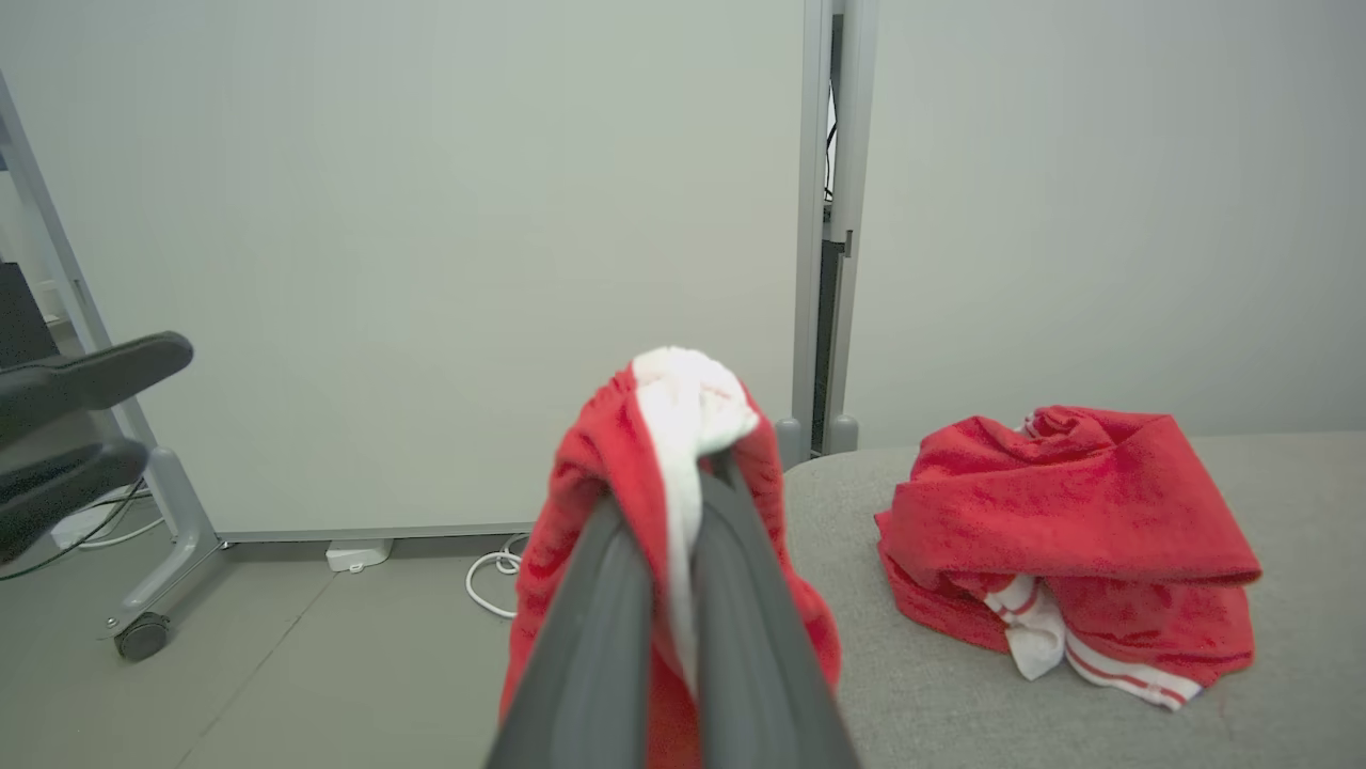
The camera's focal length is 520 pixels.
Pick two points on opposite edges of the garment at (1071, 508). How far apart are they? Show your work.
Physical span ≈ 12.4 cm
Edges: (1058, 662), (1080, 408)
Span in pixels = sqrt((1080 - 1058)^2 + (662 - 408)^2) = 255 px
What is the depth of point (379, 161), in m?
0.61
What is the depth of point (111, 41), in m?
0.55
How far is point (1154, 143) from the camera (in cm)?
59.0
